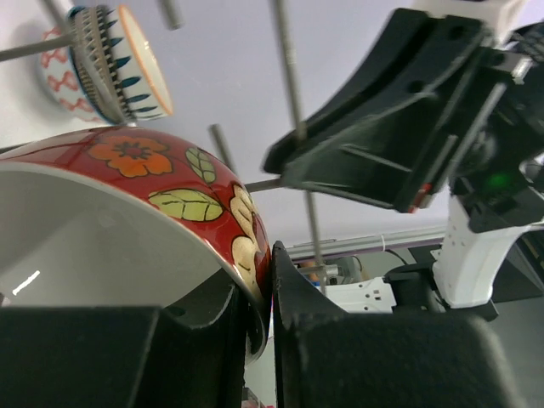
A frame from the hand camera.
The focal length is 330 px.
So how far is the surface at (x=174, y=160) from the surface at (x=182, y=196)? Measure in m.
0.017 m
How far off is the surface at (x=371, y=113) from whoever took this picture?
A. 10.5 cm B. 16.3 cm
B
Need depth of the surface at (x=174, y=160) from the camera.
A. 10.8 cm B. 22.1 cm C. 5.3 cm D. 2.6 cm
A
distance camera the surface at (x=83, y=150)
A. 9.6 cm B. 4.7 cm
A
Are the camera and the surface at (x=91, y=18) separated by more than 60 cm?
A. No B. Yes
A
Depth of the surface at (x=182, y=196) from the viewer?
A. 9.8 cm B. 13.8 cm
A
